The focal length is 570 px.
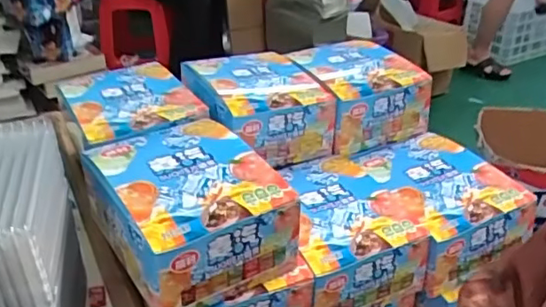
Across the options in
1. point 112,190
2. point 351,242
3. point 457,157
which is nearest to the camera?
point 112,190

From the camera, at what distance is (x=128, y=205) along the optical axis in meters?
0.51

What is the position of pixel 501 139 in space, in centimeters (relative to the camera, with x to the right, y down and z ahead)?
(65.4, -3.9, 164.1)

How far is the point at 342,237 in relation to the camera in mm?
627

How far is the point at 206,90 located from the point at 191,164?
0.23 meters

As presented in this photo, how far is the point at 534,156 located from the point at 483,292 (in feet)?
4.42

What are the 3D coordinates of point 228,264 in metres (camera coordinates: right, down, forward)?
(-0.041, 0.103, 0.525)

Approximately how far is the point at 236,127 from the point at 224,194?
182 millimetres

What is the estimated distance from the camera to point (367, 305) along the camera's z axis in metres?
0.65

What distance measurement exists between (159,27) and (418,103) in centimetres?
199.6

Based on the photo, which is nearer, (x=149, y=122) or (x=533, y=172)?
(x=149, y=122)

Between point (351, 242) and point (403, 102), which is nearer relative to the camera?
point (351, 242)

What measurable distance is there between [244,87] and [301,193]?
0.18 meters

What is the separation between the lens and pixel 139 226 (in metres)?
0.49

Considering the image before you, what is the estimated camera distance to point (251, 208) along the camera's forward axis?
0.53 metres

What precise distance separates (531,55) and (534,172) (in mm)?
1307

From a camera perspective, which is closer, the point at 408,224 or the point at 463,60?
the point at 408,224

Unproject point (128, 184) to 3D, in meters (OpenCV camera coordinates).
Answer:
(-0.136, 0.030, 0.533)

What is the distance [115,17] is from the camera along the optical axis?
2504 mm

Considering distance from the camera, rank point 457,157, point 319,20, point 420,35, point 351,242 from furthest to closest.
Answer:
point 420,35, point 319,20, point 457,157, point 351,242

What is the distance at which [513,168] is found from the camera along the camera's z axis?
1.55 metres

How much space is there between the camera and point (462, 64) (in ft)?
7.78

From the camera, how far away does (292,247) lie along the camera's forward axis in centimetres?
56.8
